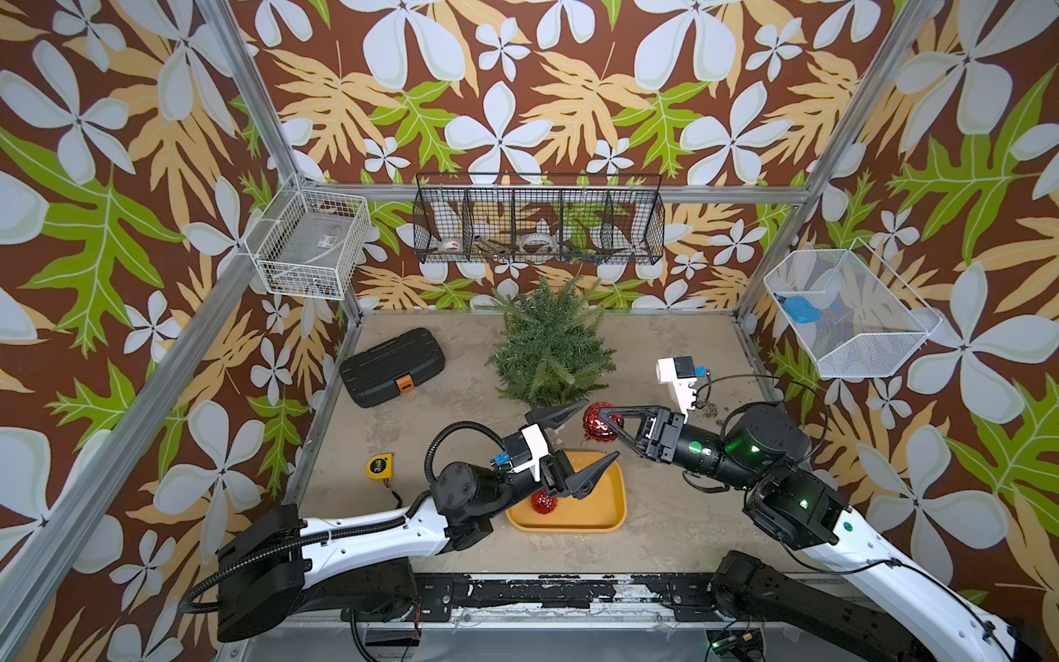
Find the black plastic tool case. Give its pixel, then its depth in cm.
(381, 372), 102.4 cm
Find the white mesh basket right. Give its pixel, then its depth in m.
(868, 325), 0.795 m
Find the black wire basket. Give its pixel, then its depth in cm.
(467, 217), 98.1 cm
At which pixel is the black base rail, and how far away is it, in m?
(459, 595), 0.762 m
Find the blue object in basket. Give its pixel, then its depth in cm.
(802, 310), 87.0 cm
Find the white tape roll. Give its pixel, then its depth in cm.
(538, 240), 100.5 cm
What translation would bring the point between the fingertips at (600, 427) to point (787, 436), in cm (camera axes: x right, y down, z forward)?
18.2, -0.9, -10.4
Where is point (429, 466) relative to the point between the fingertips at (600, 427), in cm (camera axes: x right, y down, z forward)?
-22.1, 4.5, -3.0
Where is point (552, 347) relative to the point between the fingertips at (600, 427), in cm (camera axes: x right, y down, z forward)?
-4.9, -11.0, 24.4
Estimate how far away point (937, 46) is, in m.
0.676
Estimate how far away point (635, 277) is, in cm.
117.2
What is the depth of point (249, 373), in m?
0.799
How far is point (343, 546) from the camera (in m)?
0.460
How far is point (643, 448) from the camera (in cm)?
49.4
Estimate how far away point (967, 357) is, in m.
0.610
